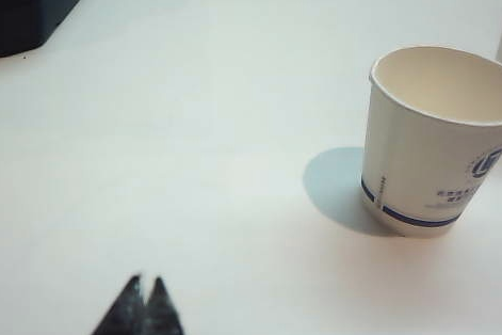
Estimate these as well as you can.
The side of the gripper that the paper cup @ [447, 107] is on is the right.
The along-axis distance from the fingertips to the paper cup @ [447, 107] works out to 17.7 cm.
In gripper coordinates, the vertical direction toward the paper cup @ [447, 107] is down.
